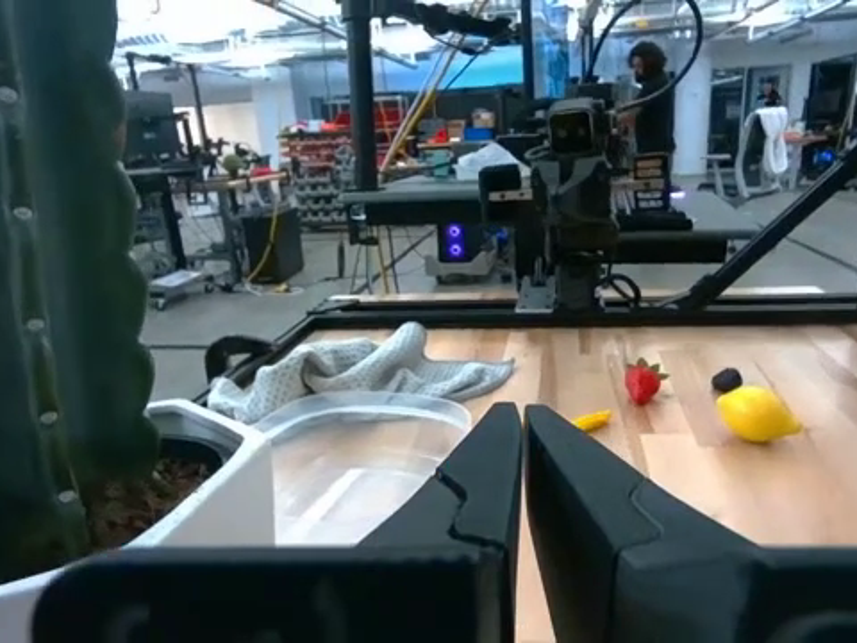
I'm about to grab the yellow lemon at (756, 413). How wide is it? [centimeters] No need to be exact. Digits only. 5
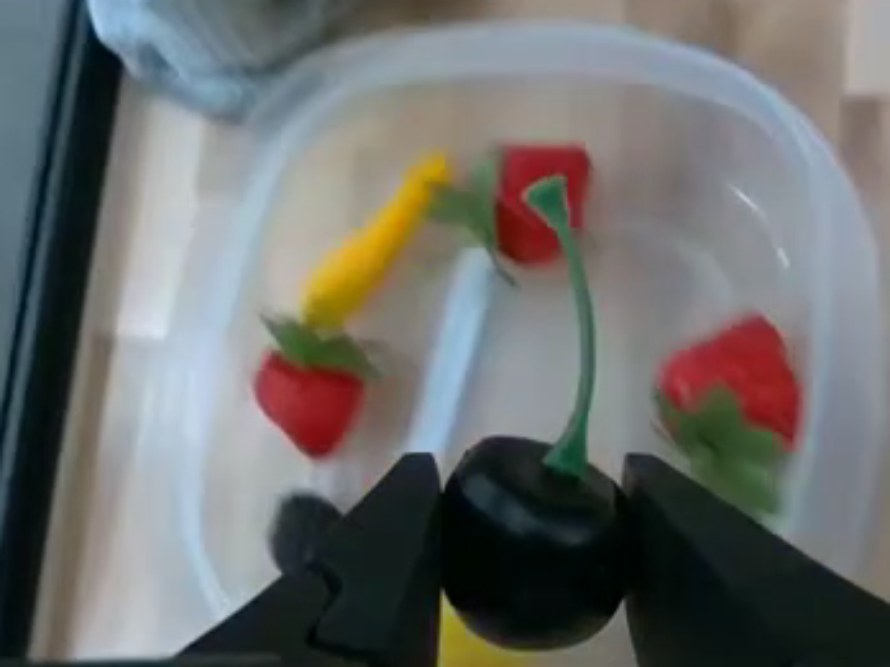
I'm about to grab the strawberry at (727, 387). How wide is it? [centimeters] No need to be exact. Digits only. 3
